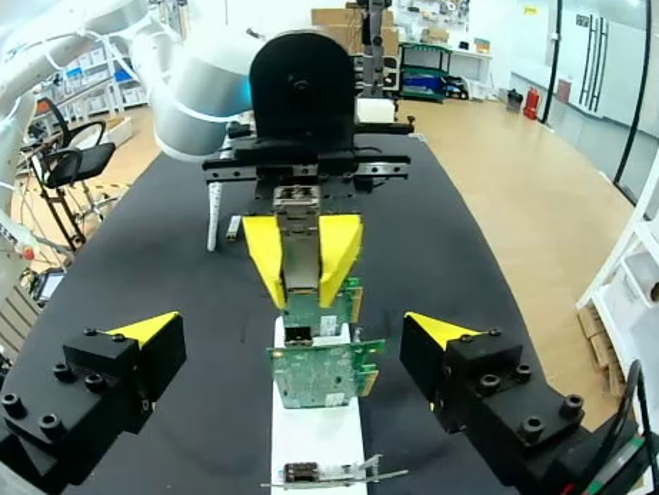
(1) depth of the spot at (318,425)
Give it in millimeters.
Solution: 246 mm.
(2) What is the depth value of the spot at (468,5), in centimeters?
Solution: 281.7 cm.
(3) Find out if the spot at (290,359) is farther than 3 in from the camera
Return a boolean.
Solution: True
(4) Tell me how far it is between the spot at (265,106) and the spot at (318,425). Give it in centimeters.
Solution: 26.9 cm.
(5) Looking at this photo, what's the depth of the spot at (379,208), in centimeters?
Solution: 49.7 cm.
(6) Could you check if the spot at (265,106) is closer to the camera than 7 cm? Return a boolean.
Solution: False
